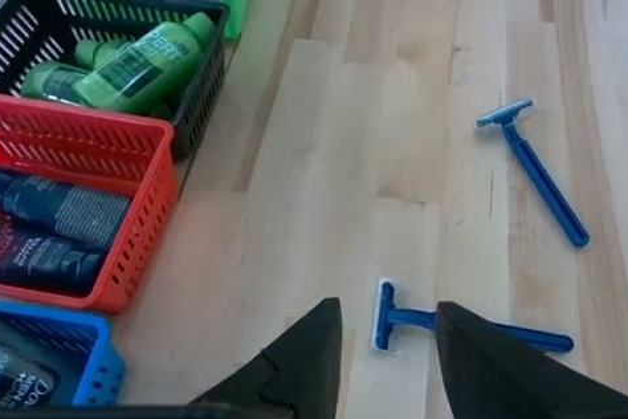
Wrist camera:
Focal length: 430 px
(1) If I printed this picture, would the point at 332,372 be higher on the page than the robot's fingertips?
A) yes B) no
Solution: B
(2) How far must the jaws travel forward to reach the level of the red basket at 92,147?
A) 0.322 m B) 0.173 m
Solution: B
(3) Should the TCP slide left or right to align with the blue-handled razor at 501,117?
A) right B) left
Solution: A
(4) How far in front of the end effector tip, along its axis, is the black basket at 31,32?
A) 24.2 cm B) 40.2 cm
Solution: A
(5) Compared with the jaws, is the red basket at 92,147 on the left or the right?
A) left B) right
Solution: A
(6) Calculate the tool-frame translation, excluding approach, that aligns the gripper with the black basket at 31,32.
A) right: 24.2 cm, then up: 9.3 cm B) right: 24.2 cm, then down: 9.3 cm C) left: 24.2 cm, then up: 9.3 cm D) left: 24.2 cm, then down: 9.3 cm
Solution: C
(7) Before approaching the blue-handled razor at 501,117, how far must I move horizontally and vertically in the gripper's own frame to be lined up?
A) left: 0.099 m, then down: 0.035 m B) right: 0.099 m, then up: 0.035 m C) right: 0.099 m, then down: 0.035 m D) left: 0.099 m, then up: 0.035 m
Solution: B
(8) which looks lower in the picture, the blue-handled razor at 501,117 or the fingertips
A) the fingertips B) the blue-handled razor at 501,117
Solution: A
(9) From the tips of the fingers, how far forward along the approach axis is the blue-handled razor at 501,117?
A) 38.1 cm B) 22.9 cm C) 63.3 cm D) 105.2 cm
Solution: B
